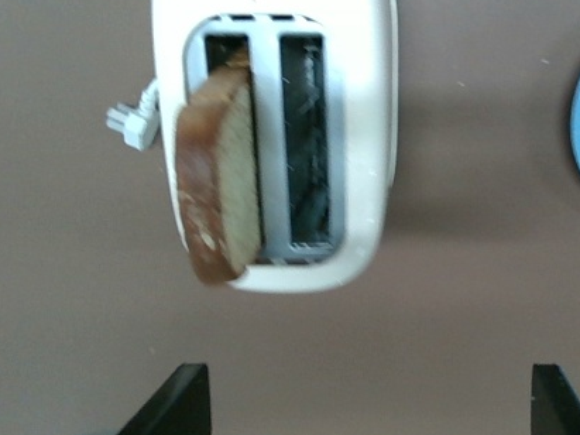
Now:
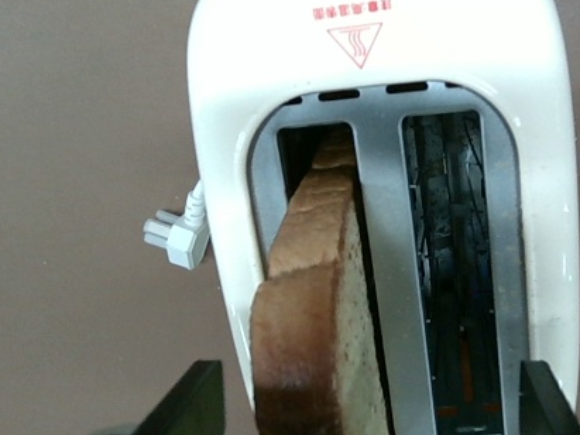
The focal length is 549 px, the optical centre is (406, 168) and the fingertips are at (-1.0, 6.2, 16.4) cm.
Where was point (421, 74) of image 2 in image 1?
[290, 10]
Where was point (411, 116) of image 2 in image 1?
[285, 36]
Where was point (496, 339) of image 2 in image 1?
[328, 177]
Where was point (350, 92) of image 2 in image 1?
[249, 16]
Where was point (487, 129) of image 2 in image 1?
[327, 47]
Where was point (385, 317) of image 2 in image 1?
[262, 157]
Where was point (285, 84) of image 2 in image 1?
[210, 7]
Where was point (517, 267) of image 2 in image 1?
[341, 129]
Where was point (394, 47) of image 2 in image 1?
out of view
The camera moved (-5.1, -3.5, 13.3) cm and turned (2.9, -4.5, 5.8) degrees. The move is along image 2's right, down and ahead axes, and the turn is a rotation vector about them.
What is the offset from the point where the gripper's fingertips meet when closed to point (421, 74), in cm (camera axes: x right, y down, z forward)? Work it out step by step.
In image 1: (290, 10)
Lens distortion: small
With the camera's turn undone = (290, 10) rotated by (-2.9, 4.5, -5.8) degrees = (322, 52)
Parallax in x = 322 - 421 = -99 px
Pixels from centre = 322 - 406 = -84 px
Depth = (focal length * move right - pixels from centre * move ahead) / parallax = (549 * (-5.1) - (-84) * 13.3) / (-99) = (-2799.9 - (-1117.2)) / (-99) = -1682.7 / (-99) = 17.0 cm
Right of the camera = (x - centre x) * depth / focal length = (421 - 406) * 17.0 / 549 = 0.5 cm
Down from the camera = (y - centre y) * depth / focal length = (74 - 168) * 17.0 / 549 = -2.9 cm
From the fingertips = (right, down, depth) - fingertips = (0.5, -2.9, 17.0) - (-1.0, 6.2, 16.4) = (1.5, -9.1, 0.6) cm
Between the fingers? no
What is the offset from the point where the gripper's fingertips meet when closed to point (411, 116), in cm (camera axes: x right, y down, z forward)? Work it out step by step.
In image 1: (285, 36)
Lens distortion: small
With the camera's turn undone = (285, 36) rotated by (-2.9, 4.5, -5.8) degrees = (320, 77)
Parallax in x = 320 - 411 = -91 px
Pixels from centre = 320 - 406 = -86 px
Depth = (focal length * move right - pixels from centre * move ahead) / parallax = (549 * (-5.1) - (-86) * 13.3) / (-91) = (-2799.9 - (-1143.8)) / (-91) = -1656.1 / (-91) = 18.2 cm
Right of the camera = (x - centre x) * depth / focal length = (411 - 406) * 18.2 / 549 = 0.2 cm
Down from the camera = (y - centre y) * depth / focal length = (116 - 168) * 18.2 / 549 = -1.7 cm
From the fingertips = (right, down, depth) - fingertips = (0.2, -1.7, 18.2) - (-1.0, 6.2, 16.4) = (1.2, -7.9, 1.8) cm
Between the fingers? no
